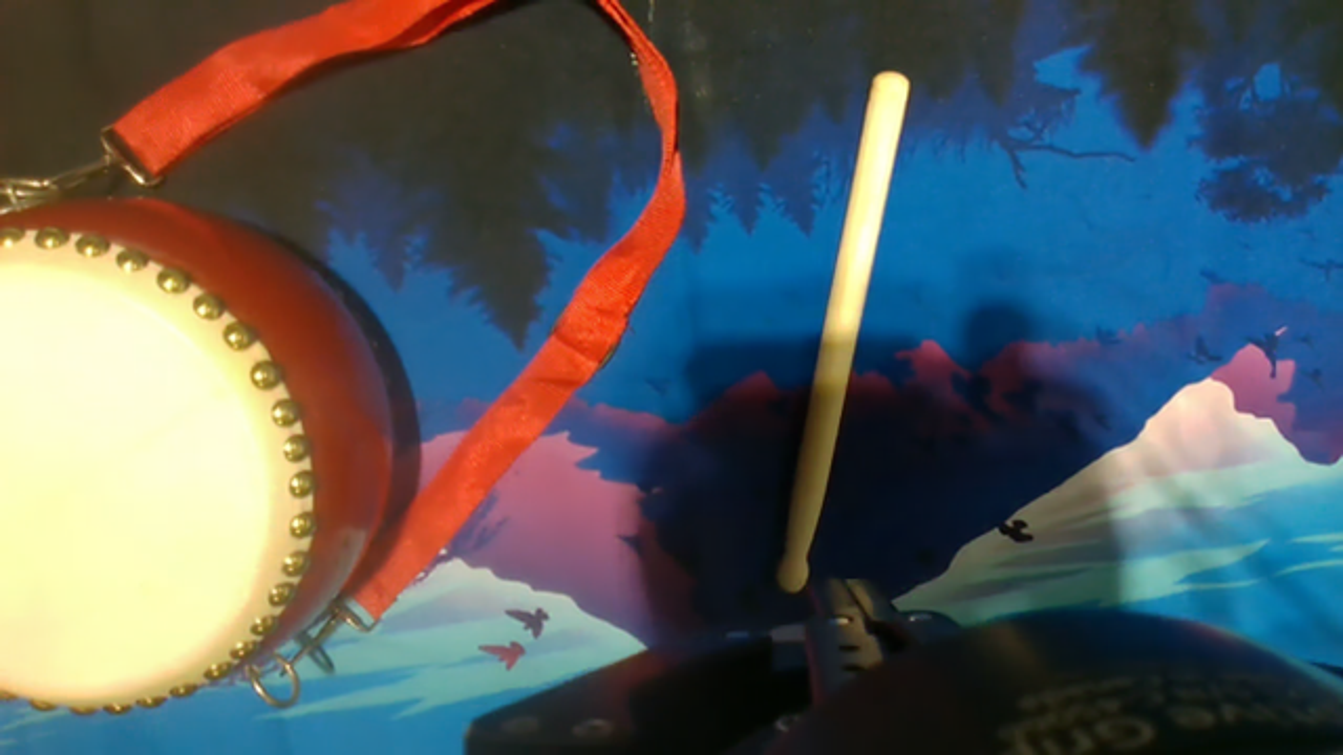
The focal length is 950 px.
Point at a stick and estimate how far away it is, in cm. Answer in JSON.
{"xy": [888, 97], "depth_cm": 39.2}
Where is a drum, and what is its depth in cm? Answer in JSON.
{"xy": [198, 405], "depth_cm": 30.3}
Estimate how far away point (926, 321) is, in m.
0.416
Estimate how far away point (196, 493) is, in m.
0.308
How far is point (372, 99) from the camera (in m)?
0.393
